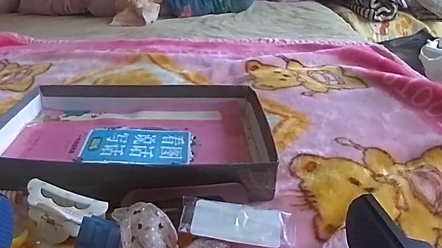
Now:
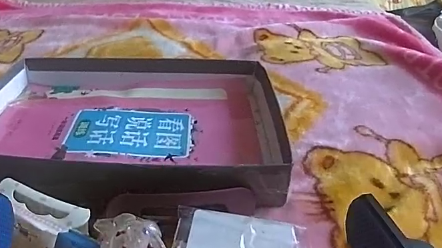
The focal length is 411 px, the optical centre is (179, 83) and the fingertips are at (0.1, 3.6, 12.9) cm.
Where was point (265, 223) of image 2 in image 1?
[256, 210]
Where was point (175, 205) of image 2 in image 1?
[180, 196]
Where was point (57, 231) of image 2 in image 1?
[81, 217]
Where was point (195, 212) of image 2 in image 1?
[197, 201]
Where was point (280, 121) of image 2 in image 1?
[268, 134]
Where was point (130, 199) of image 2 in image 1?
[142, 193]
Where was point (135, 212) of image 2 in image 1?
[147, 201]
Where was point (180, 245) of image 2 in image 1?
[185, 226]
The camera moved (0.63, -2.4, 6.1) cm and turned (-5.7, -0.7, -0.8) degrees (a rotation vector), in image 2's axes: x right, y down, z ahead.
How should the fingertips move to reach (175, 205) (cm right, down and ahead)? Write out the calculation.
Match in image 1: (180, 196)
Lens distortion: small
Without the rotation = (180, 196) rotated by (5.7, 0.7, 0.8) degrees = (184, 153)
Shift in y = 153 - 205 = -52 px
Pixels from centre = 153 - 83 = 70 px
Depth = (focal length × move down - pixels from centre × move ahead) / shift = (411 × (-2.4) - 70 × 6.1) / (-52) = (-986.4 - 427) / (-52) = -1413.4 / (-52) = 27.2 cm
Right of the camera ≈ -0.2 cm
Down from the camera ≈ 8.2 cm
From the fingertips = (right, down, depth) - fingertips = (-0.2, 8.2, 27.2) - (0.1, 3.6, 12.9) = (-0.3, 4.6, 14.3) cm
Would closing now pinch that exact spot? no
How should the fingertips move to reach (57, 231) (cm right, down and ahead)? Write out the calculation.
Match in image 1: (81, 217)
Lens distortion: large, but it has little effect on this depth
Without the rotation = (81, 217) rotated by (5.7, 0.7, 0.8) degrees = (87, 171)
Shift in y = 171 - 231 = -60 px
Pixels from centre = 171 - 83 = 88 px
Depth = (focal length × move down - pixels from centre × move ahead) / shift = (411 × (-2.4) - 88 × 6.1) / (-60) = (-986.4 - 536.8) / (-60) = -1523.2 / (-60) = 25.4 cm
Right of the camera ≈ -8.1 cm
Down from the camera ≈ 9.8 cm
From the fingertips = (right, down, depth) - fingertips = (-8.1, 9.8, 25.4) - (0.1, 3.6, 12.9) = (-8.2, 6.2, 12.5) cm
Would closing now pinch that exact spot? no
